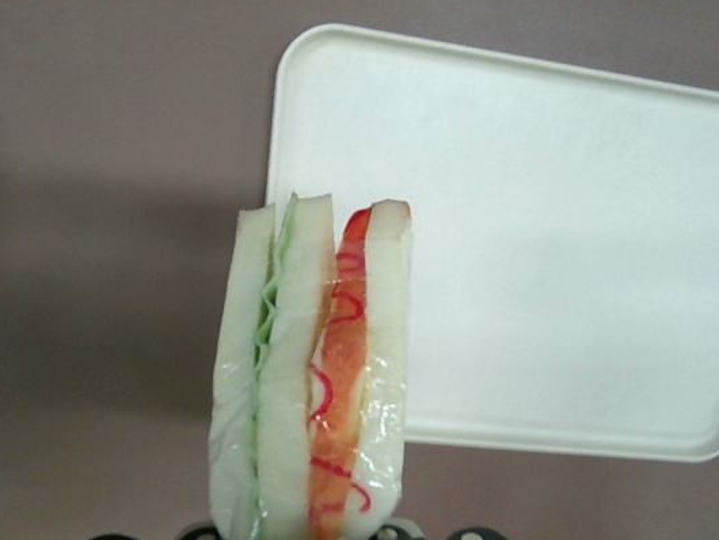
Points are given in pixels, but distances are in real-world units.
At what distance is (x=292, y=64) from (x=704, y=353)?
360 millimetres

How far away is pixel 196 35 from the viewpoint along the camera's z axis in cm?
31.8

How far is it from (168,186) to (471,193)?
19.3 centimetres

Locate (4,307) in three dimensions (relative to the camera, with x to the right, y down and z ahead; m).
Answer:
(-0.233, 0.025, 0.351)

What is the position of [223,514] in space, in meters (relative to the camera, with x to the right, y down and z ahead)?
(-0.029, 0.052, 0.109)

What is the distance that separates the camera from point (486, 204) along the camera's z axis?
0.349 m

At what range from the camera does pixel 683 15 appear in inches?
12.86

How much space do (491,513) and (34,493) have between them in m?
0.349

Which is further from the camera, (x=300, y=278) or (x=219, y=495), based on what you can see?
(x=300, y=278)

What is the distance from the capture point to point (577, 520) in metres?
0.418

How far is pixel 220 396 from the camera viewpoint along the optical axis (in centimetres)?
12.2

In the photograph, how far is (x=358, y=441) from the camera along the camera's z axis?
0.111m

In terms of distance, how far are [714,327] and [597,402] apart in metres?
0.102

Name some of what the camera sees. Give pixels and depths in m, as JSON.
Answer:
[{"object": "sandwich", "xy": [311, 414], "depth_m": 0.113}]

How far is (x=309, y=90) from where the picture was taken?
0.325 m

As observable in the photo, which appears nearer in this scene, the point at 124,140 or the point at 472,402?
the point at 124,140

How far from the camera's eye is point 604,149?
1.128 feet

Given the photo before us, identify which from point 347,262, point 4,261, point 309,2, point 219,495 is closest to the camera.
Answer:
point 219,495
